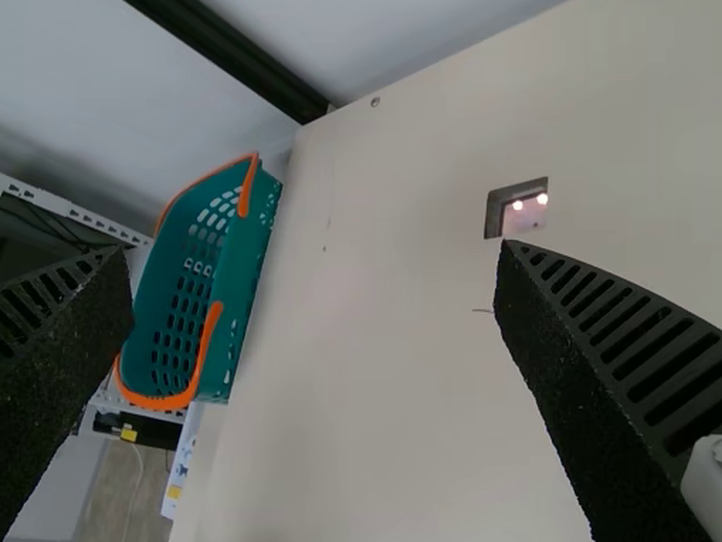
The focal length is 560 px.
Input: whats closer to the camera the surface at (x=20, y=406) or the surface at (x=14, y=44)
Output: surface at (x=20, y=406)
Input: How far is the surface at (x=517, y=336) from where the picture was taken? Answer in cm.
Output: 10.5
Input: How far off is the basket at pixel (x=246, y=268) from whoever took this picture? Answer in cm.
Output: 74.7
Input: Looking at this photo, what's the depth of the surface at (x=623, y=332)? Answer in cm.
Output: 7.8
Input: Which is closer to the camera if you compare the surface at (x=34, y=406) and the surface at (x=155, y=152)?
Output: surface at (x=34, y=406)
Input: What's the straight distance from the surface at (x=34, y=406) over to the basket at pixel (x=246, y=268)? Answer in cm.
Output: 67.4
